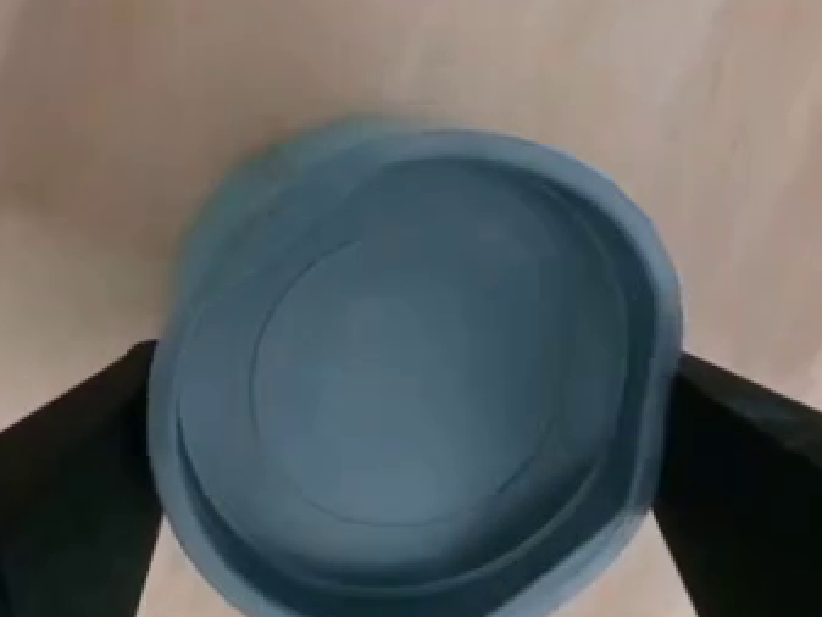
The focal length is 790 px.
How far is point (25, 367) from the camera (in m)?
0.114
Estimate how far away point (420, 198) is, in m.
0.097
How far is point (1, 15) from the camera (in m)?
0.103
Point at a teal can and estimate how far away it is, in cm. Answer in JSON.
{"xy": [411, 386], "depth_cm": 10.3}
